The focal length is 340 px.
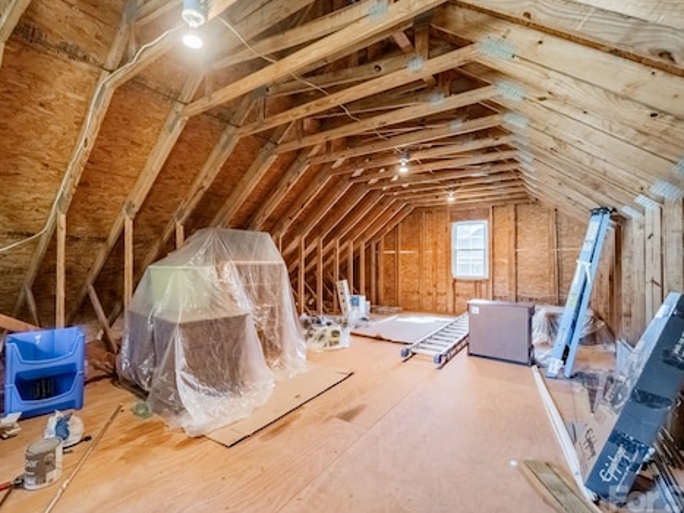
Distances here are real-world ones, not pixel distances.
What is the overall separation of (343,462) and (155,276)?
7.49 feet

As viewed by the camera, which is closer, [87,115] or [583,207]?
[87,115]

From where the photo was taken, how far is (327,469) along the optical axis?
6.74 ft

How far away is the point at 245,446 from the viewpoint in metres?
2.22

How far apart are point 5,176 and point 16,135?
0.37 metres

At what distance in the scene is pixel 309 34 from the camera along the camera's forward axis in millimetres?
2140

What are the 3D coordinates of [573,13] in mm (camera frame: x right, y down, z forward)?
(814, -881, 1396)

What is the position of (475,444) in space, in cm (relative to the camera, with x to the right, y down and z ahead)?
(86, 127, 248)

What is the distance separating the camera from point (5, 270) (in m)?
2.73

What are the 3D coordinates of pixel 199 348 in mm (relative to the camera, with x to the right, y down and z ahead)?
(-1172, 741, 2627)

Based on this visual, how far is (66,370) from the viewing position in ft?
8.53

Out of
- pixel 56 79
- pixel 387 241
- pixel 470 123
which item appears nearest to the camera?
pixel 56 79

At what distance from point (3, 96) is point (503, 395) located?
4557mm

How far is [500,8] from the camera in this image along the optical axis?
154 cm

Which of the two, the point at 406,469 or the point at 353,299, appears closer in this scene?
the point at 406,469

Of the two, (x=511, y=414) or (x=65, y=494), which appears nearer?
(x=65, y=494)

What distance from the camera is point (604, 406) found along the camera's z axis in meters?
2.49

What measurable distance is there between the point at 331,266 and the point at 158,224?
434 cm

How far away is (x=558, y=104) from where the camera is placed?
87.3 inches

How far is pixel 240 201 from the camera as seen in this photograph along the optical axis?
4.16 m

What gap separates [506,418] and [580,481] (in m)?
0.80

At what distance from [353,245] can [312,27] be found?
5.76 m

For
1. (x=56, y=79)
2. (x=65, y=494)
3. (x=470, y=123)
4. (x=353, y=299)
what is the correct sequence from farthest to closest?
(x=353, y=299), (x=470, y=123), (x=56, y=79), (x=65, y=494)
